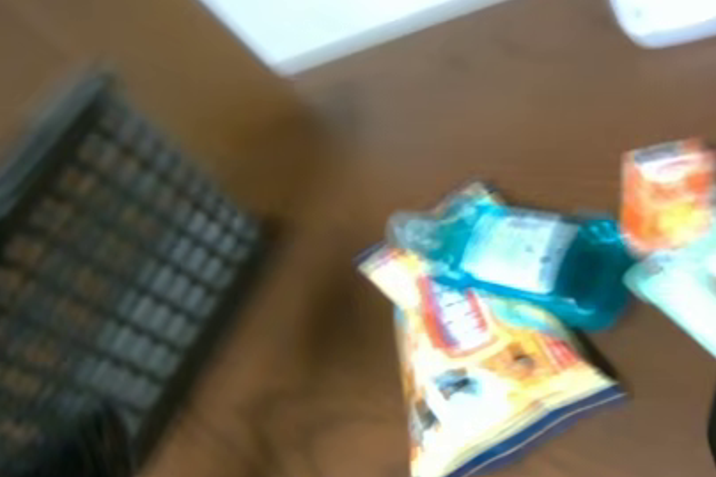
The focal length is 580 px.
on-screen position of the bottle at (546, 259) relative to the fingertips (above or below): above
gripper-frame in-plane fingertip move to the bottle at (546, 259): right: 9 centimeters, then down: 11 centimeters
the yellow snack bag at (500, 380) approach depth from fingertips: 21 centimeters
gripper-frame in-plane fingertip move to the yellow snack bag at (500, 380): right: 6 centimeters, then down: 16 centimeters
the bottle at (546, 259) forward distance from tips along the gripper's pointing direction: 26 centimeters
